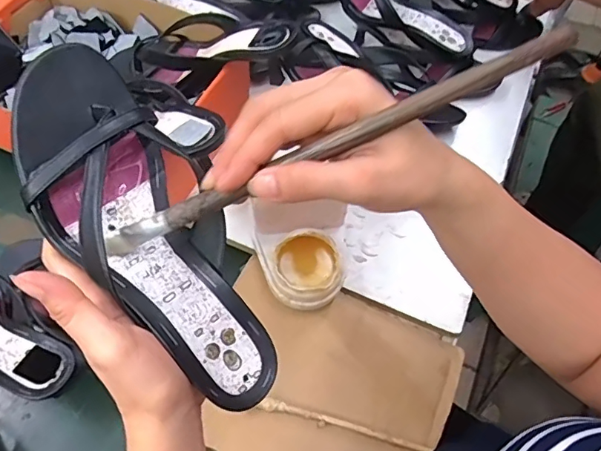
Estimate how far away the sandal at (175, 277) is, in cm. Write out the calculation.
Opposite edges: (14, 104), (277, 367)
Real span across the line of sight: about 22.7 cm
Apparent span = sqrt((277 - 14)^2 + (367 - 104)^2) = 372 px
Focal length: about 490 px
Distance from the camera = focal length * real span / apparent span = 490 * 22.7 / 372 = 29.9 cm
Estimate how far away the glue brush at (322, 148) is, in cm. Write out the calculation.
Opposite edges: (105, 249), (576, 36)
Real span across the line of sight: about 26.4 cm
Apparent span = sqrt((576 - 105)^2 + (249 - 36)^2) = 517 px
Distance from the camera = focal length * real span / apparent span = 490 * 26.4 / 517 = 25.0 cm
